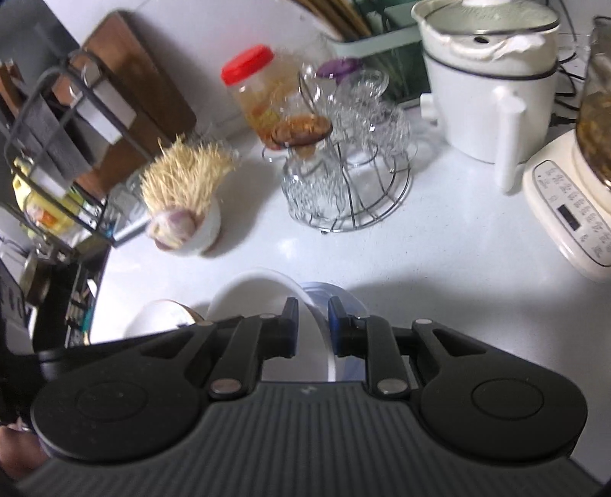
Range to point 377,88? Answer in a sentence.
=> Point 377,88 is at a depth of 24.9 centimetres.
Would you say point 512,263 lies more than 36 centimetres from where the camera is? True or false?
=> False.
need distance point 512,263 to point 377,88
Tell me briefly.
=> Straight-line distance, point 512,263 to point 377,88: 22.3 centimetres.
Point 239,197 is how far from the camera? Answer in a sentence.
=> The range from the camera to point 239,197 is 45.2 centimetres.
Give me the depth of point 382,24. Answer in a sentence.
=> Point 382,24 is at a depth of 30.5 centimetres.
